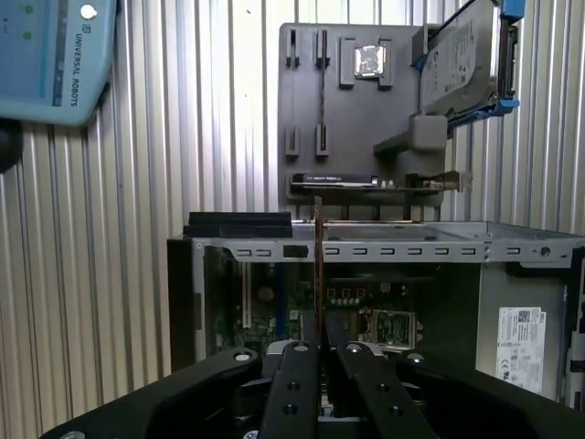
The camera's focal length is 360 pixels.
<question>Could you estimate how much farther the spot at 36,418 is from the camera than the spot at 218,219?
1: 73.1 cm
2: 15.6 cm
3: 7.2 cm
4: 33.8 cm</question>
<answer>2</answer>
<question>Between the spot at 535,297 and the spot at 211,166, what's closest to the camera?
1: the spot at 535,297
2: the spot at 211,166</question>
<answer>1</answer>
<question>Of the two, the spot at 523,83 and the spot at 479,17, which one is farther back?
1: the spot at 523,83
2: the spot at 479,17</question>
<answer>1</answer>
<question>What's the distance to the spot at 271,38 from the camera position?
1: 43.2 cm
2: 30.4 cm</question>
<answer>1</answer>
